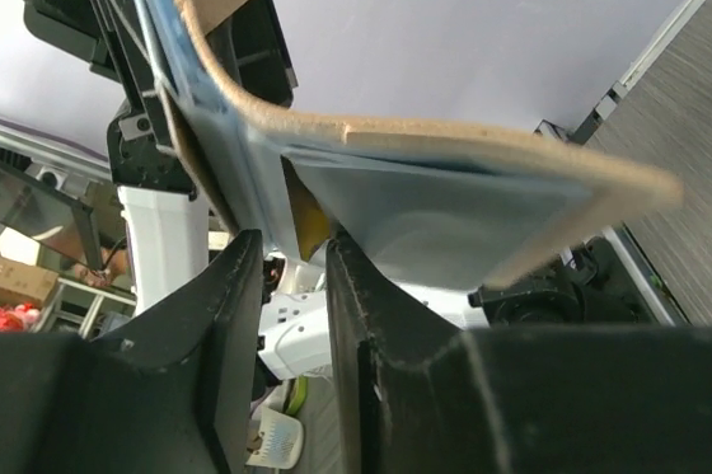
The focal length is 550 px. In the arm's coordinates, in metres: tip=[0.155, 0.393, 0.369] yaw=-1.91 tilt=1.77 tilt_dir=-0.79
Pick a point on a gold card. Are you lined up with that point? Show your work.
Gold card: at (309, 224)
Going straight down, the gripper lands at: (291, 242)
Offset right in the image ≈ 0.009 m
Offset up in the image ≈ -0.004 m
Image right, in the arm's axes = (cos(yaw), sin(yaw)) = (cos(-1.91), sin(-1.91)) = (-0.333, -0.943)
Image up, in the arm's axes = (-sin(yaw), cos(yaw)) = (0.943, -0.333)
Move = offset right * image right + offset up * image up = 0.009 * (-0.333, -0.943) + (-0.004) * (0.943, -0.333) = (-0.007, -0.007) m
New position = tip + move = (0.155, 0.393) + (-0.007, -0.007) = (0.148, 0.386) m
Distance to move = sqrt((-0.007)^2 + (-0.007)^2) = 0.010 m
Lined up (within 0.02 m)? 0.010 < 0.02, so yes
